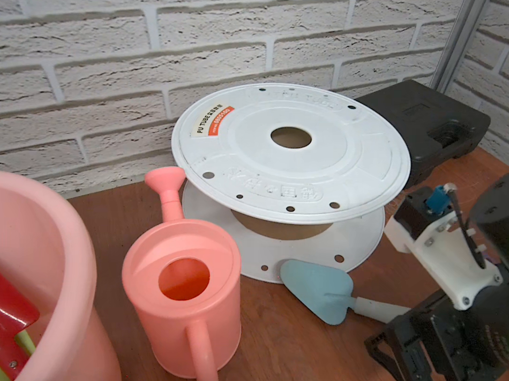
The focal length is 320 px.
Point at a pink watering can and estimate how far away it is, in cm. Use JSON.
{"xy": [181, 262], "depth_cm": 26.3}
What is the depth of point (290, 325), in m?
0.36
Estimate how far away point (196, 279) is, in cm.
26.9
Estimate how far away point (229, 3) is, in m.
0.43
